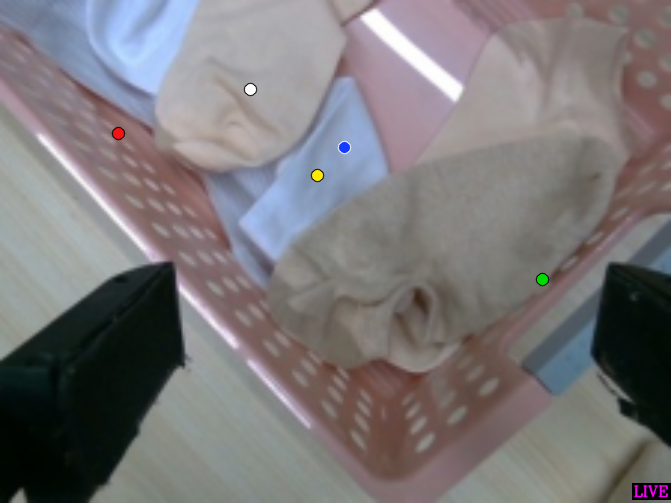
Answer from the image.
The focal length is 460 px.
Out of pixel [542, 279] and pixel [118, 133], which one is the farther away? pixel [118, 133]
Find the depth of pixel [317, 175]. approximately 0.210 meters
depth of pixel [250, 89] approximately 0.213 meters
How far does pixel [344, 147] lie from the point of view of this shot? approximately 0.217 meters
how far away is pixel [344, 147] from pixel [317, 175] approximately 0.020 meters
